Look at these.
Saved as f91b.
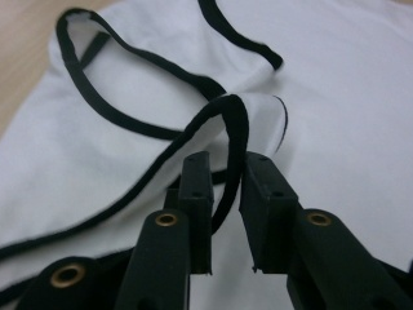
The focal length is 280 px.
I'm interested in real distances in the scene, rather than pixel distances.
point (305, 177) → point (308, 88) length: 2.6 in
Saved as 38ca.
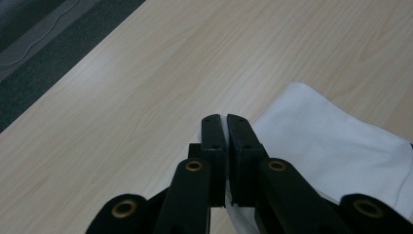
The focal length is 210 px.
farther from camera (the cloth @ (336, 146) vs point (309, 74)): point (309, 74)
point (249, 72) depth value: 12.0 in
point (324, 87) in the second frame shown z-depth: 11.1 in
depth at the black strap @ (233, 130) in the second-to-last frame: 4.5 in
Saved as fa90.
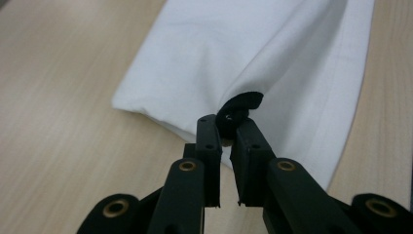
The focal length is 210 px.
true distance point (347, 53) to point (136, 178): 7.5 in
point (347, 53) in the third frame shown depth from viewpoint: 6.4 in
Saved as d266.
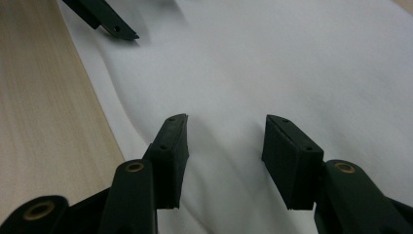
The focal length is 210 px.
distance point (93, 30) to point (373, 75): 6.9 in
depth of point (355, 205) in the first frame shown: 5.3 in
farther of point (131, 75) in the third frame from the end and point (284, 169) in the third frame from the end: point (131, 75) in the third frame from the end
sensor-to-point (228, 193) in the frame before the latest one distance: 5.5 in
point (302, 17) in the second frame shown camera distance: 12.9 in
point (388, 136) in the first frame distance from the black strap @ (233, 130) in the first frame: 4.0 in
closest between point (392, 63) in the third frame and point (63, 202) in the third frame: point (392, 63) in the third frame
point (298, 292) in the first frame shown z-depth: 2.7 in
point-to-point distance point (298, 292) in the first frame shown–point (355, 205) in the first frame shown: 3.3 in
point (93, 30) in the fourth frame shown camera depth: 5.5 in
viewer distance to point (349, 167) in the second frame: 8.9 in
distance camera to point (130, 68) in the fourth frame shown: 5.2 in
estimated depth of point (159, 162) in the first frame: 5.7 in
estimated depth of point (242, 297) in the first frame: 4.5 in
